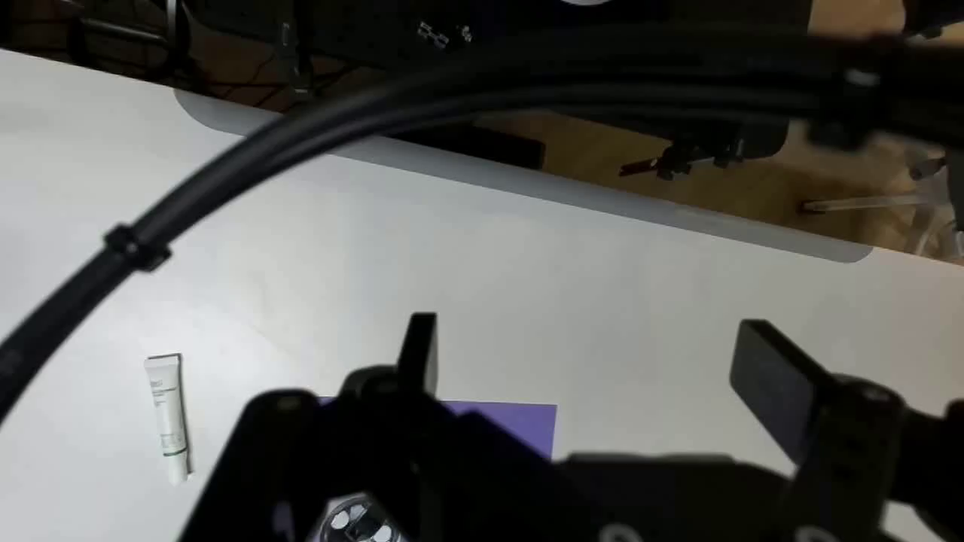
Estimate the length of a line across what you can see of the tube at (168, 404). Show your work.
True span: about 14.5 cm
Opposite edges: (162, 355), (179, 482)
Apparent span = sqrt((179 - 162)^2 + (482 - 355)^2) = 128 px
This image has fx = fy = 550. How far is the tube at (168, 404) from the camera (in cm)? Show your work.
Depth = focal length * true span / apparent span = 550 * 14.5 / 128 = 62.3 cm
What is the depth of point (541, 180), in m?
0.701
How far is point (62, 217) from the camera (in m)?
0.569
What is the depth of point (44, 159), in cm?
56.0
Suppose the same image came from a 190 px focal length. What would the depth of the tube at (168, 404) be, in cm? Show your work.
Depth = focal length * true span / apparent span = 190 * 14.5 / 128 = 21.5 cm
